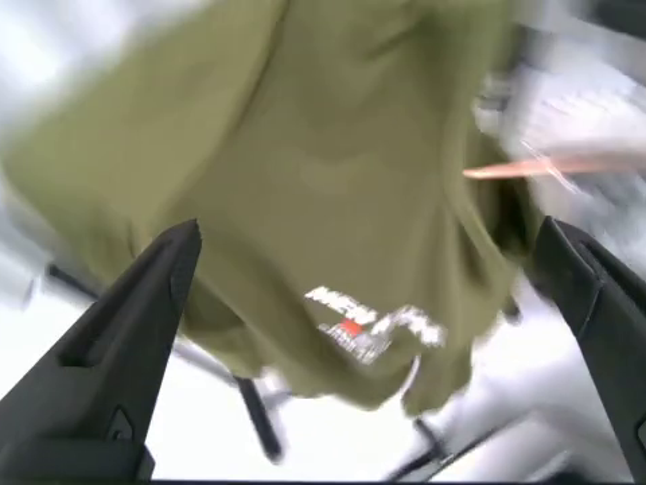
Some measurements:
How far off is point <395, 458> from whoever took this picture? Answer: 105 centimetres
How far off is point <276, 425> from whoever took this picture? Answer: 113 centimetres
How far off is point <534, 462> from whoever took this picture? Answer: 78 centimetres
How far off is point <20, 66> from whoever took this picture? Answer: 98 centimetres
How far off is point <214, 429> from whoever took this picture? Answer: 116 centimetres
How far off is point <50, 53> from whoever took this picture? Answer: 97 centimetres
